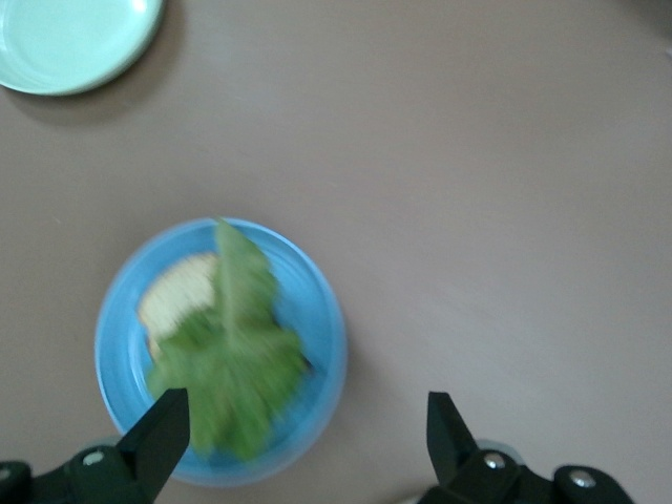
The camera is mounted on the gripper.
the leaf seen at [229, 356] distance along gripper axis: 13 centimeters.
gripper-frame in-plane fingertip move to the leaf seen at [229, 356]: Left: 7 centimeters / down: 3 centimeters.
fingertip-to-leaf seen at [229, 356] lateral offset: Left: 7 centimeters.
